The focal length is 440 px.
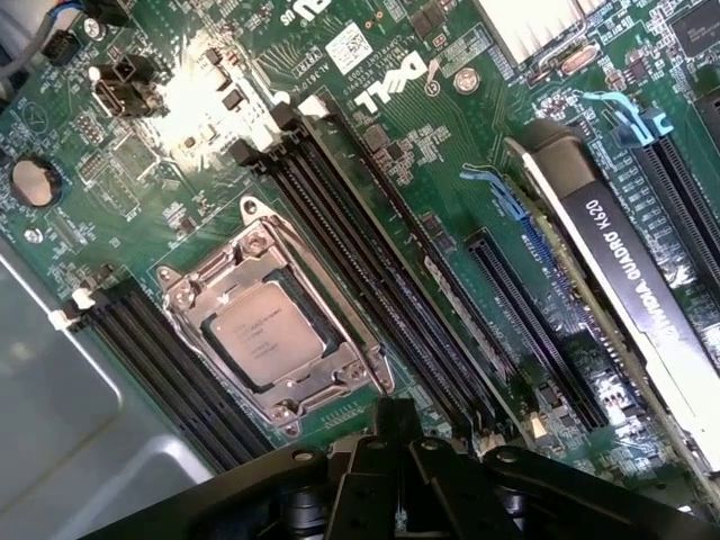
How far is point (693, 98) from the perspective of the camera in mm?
135

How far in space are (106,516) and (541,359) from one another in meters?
0.196

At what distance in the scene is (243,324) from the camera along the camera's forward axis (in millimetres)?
191

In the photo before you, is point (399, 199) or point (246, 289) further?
point (246, 289)

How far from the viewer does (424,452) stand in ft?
0.336

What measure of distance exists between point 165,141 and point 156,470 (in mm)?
162

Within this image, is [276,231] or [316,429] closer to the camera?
[276,231]

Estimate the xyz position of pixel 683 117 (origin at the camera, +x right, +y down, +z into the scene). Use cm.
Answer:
(10.2, -4.9, 13.7)

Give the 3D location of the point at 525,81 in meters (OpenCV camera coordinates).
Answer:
(0.054, -0.063, 0.143)

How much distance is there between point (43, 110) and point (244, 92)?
3.69 inches

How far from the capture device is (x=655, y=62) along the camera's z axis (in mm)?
134

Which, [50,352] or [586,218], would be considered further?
[50,352]

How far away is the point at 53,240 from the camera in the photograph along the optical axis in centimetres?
20.8

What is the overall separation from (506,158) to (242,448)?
0.606 ft

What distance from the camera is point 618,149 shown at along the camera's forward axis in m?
0.144

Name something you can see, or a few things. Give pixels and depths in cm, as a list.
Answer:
- green motherboard (451, 201): 16.2 cm
- graphics card (629, 282): 9.0 cm
- cpu (266, 333): 19.0 cm

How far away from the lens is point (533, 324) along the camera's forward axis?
0.530 ft

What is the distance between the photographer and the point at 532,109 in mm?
146
